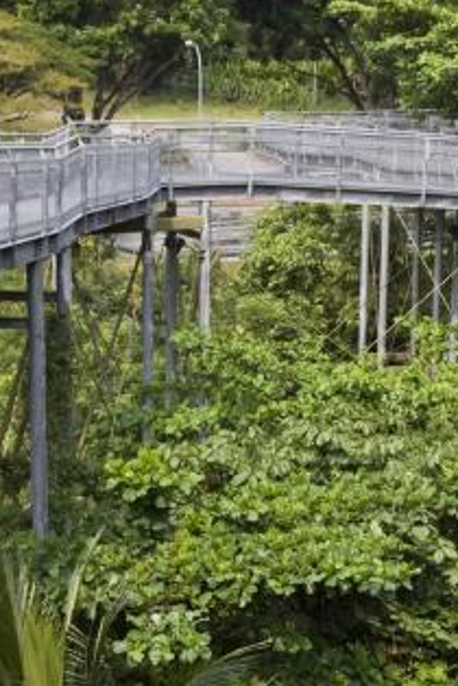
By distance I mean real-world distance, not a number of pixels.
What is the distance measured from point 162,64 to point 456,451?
127ft

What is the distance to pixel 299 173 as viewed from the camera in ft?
83.5

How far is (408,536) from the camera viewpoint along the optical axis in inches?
501

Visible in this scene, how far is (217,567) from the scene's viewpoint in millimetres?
11770

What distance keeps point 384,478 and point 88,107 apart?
44662mm

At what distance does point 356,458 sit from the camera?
14.4 metres

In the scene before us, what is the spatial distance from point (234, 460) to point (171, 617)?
8.43ft

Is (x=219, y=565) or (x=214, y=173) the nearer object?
(x=219, y=565)

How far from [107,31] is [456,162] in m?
23.7

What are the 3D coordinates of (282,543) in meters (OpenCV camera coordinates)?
(0.40, 1.50, 12.00)

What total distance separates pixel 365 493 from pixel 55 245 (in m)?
5.11

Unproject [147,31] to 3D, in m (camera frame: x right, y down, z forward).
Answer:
(-2.42, -9.13, 48.53)

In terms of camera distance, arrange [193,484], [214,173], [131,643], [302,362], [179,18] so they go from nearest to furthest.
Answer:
[131,643], [193,484], [302,362], [214,173], [179,18]

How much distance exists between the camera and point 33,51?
1604 inches

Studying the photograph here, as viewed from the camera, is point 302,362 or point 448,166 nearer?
point 302,362

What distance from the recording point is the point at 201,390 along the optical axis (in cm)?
1611

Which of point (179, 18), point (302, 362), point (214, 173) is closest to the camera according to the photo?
point (302, 362)

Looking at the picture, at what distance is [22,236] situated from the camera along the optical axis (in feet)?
47.0

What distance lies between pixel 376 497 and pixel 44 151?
19.6 feet

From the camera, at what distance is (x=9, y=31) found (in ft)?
134

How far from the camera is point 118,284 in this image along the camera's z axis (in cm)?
3147

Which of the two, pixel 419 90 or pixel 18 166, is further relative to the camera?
pixel 419 90

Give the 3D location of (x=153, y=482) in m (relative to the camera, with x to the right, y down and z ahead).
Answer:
(-0.62, 1.15, 13.27)
